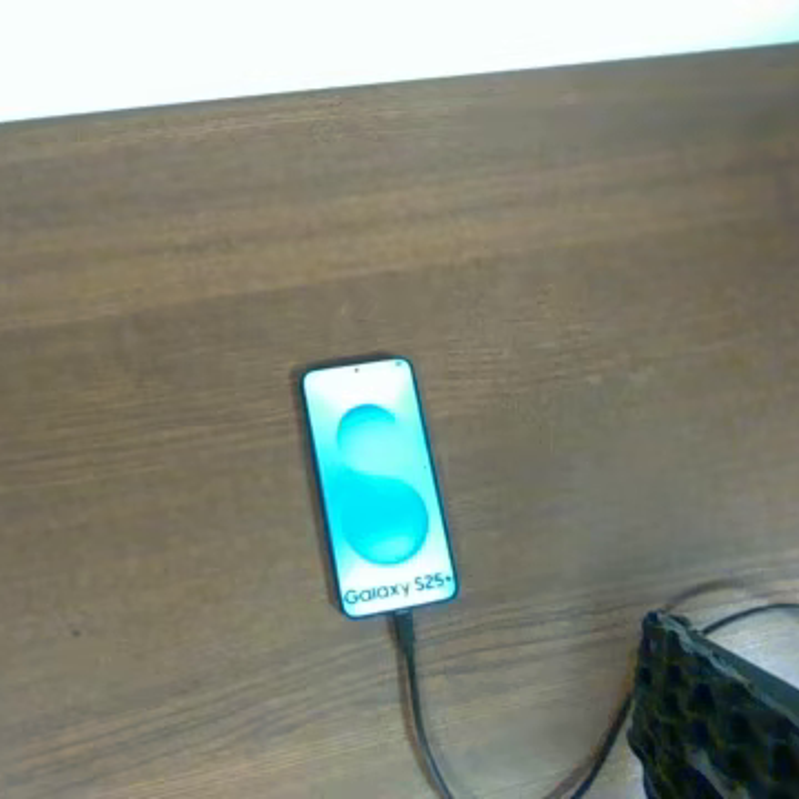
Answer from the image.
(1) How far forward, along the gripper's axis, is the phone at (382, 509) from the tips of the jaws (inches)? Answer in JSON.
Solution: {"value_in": 12.2}
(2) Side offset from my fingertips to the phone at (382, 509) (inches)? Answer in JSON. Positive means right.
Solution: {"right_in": 1.9}
